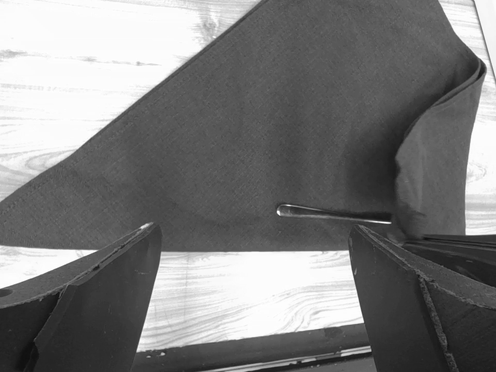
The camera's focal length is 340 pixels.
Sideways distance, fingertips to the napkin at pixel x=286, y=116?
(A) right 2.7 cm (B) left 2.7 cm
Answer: A
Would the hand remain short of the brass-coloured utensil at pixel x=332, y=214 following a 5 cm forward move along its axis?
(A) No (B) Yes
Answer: B
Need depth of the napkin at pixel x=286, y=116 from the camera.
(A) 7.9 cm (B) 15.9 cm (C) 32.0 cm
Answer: C
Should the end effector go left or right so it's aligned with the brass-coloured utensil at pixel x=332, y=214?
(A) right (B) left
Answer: A
